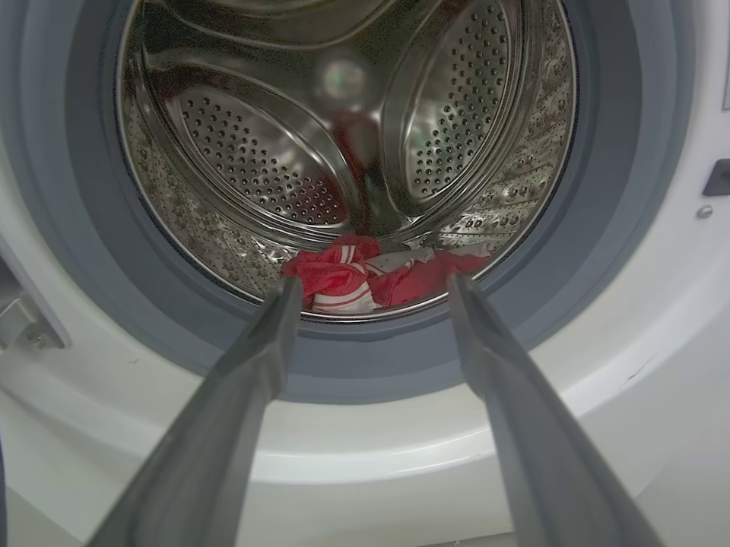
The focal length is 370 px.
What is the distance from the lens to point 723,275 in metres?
0.232

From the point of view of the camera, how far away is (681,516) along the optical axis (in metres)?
0.474

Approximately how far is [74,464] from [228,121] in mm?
450

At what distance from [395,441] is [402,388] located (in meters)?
0.072

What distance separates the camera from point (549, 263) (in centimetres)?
26.6

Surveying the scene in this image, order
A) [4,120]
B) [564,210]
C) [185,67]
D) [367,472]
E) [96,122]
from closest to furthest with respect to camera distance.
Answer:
[4,120], [96,122], [564,210], [367,472], [185,67]

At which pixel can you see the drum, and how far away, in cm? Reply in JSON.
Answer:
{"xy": [257, 153], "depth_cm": 57.8}

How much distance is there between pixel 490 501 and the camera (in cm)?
38.8

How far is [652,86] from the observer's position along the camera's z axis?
0.168m

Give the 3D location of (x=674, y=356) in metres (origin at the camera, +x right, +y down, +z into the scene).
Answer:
(0.229, 0.062, 0.263)

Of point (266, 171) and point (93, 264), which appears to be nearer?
point (93, 264)

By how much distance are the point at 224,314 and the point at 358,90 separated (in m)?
0.382

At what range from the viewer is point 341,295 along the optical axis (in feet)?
1.253

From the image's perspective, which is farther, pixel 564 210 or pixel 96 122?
pixel 564 210

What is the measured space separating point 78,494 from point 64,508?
1.49 inches

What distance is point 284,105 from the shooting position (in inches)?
20.49

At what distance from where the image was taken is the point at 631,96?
180 mm

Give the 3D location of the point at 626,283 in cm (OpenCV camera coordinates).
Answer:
(18.0, 0.7, 24.7)
